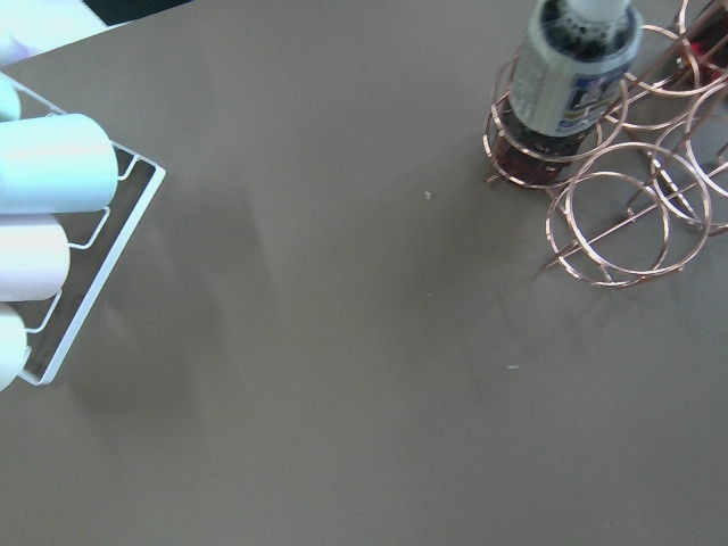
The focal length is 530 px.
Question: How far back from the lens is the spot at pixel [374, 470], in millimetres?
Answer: about 435 mm

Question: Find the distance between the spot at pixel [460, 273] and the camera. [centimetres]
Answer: about 45.0 cm

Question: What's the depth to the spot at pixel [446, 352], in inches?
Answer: about 17.4 in

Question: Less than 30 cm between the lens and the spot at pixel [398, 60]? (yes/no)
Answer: no

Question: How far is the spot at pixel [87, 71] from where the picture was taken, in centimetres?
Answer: about 52.1 cm

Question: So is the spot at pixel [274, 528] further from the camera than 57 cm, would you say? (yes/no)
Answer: no

